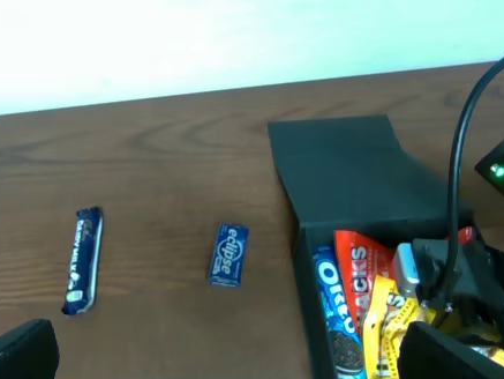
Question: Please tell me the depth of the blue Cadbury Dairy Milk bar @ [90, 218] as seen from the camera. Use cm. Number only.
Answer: 49.7

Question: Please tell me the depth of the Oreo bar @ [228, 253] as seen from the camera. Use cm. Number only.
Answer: 46.5

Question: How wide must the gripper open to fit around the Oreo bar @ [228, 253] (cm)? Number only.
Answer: 3.8

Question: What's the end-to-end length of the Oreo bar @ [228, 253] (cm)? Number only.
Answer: 8.0

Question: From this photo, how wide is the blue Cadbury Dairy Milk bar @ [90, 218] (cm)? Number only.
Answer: 3.4

